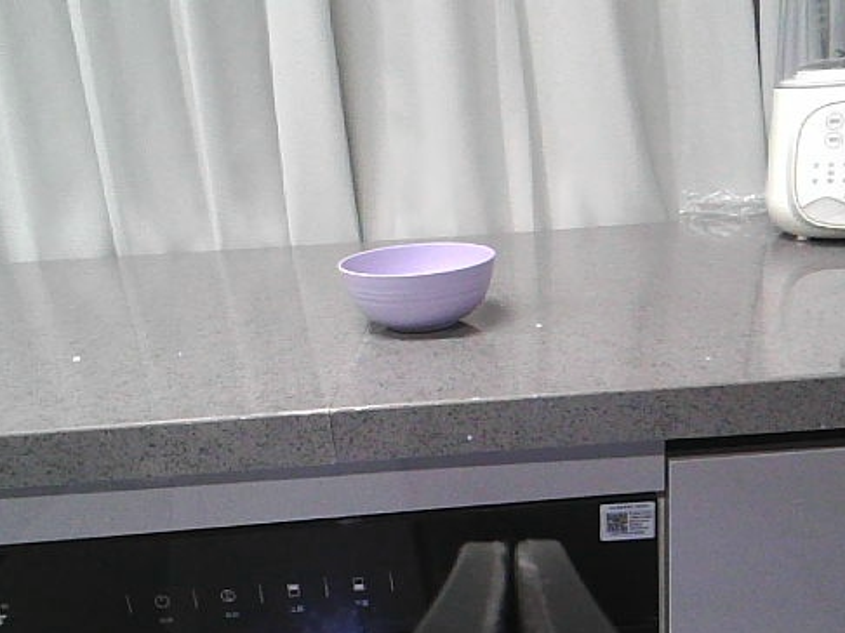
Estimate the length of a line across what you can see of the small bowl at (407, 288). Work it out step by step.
True span ≈ 11.3 cm
Endpoints: (351, 293), (489, 281)
Span in the image = √((489 − 351)² + (293 − 281)²) = 139 px
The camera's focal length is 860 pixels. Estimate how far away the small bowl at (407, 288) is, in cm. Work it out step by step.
Distance = focal length × true span ÷ span in the image = 860 × 11.3 ÷ 139 = 69.9 cm
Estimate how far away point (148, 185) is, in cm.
114.0
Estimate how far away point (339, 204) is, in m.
1.147
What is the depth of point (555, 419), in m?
0.575
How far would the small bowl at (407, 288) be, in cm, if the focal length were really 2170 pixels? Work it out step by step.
Distance = focal length × true span ÷ span in the image = 2170 × 11.3 ÷ 139 = 176.4 cm
